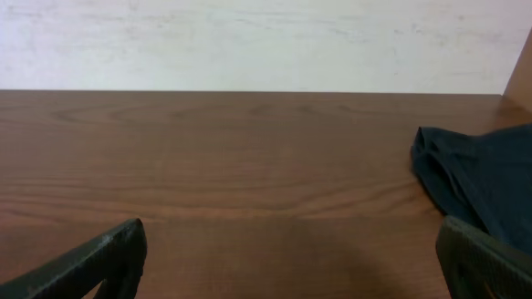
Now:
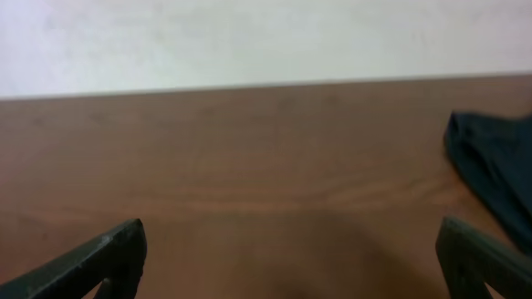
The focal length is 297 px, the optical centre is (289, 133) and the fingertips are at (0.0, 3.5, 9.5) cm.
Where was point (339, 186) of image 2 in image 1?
[309, 195]
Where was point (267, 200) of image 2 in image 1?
[237, 206]
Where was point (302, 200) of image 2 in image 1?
[272, 207]
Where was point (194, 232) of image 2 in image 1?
[160, 238]
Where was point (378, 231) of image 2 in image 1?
[346, 240]
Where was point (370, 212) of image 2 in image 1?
[339, 222]
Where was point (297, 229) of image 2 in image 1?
[267, 236]
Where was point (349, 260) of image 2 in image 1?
[318, 269]
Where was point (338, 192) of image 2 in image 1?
[308, 201]
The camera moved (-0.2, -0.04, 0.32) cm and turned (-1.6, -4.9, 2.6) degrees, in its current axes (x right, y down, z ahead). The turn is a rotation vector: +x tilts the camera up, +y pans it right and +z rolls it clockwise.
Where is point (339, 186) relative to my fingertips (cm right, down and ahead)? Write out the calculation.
Match in image 1: (309, 195)
Lens distortion: small
Without the rotation = (309, 195) rotated by (1.6, 4.9, -2.6) degrees = (337, 185)
Shift in x = 337 - 339 = -2 px, too small to triangulate
Estimated depth: about 35.6 cm
Right of the camera = (x - centre x) * depth / focal length = (339 - 289) * 35.6 / 297 = 6.0 cm
Down from the camera = (y - centre y) * depth / focal length = (186 - 133) * 35.6 / 297 = 6.4 cm
Offset = (right, down, depth) - fingertips = (6.0, 6.4, 35.6) - (0.0, 3.5, 9.5) = (6.0, 2.9, 26.1) cm
Would the fingertips close on that exact spot? no
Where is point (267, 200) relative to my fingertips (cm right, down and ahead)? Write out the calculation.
Match in image 1: (237, 206)
Lens distortion: small
Without the rotation = (237, 206) rotated by (1.6, 4.9, -2.6) degrees = (266, 198)
Shift in y = 198 - 200 = -2 px, too small to triangulate
Estimated depth: about 34.2 cm
Right of the camera = (x - centre x) * depth / focal length = (267 - 289) * 34.2 / 297 = -2.5 cm
Down from the camera = (y - centre y) * depth / focal length = (200 - 133) * 34.2 / 297 = 7.7 cm
Offset = (right, down, depth) - fingertips = (-2.5, 7.7, 34.2) - (0.0, 3.5, 9.5) = (-2.5, 4.2, 24.7) cm
Would the fingertips close on that exact spot? no
